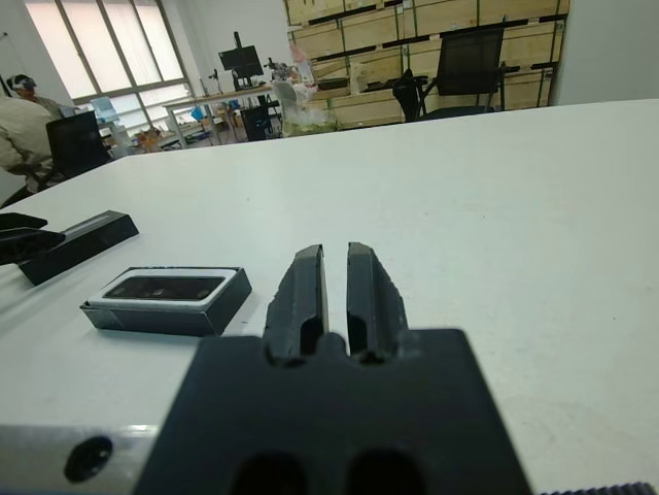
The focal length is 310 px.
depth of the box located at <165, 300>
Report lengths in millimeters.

197

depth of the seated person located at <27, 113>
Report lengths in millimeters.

1838

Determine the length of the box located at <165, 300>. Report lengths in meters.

0.112

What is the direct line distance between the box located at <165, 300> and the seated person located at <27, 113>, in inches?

104.7

